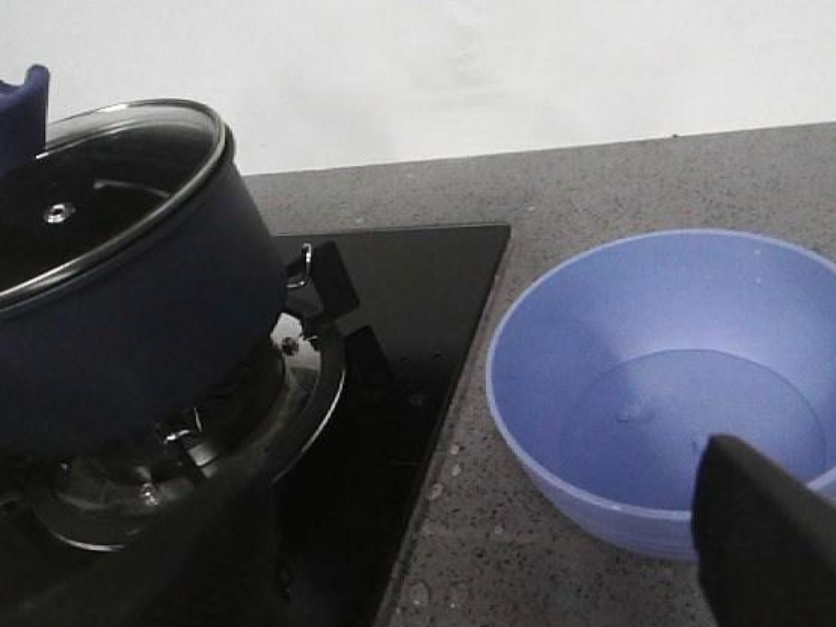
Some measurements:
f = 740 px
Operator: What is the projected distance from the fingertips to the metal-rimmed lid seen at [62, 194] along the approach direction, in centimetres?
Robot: 22.1 centimetres
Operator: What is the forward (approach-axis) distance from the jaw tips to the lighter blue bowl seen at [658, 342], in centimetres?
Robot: 22.0 centimetres
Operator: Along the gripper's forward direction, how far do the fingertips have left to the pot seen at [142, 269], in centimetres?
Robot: 17.8 centimetres
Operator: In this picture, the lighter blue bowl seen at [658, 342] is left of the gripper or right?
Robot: Right
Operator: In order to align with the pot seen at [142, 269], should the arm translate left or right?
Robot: Left
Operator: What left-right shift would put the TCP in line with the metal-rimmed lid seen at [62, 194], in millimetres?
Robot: 182 millimetres to the left
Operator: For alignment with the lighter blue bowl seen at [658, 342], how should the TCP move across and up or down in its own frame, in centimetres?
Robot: 8.3 centimetres to the right, 7.3 centimetres down
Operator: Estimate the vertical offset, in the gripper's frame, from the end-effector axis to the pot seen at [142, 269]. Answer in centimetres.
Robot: 2.1 centimetres down
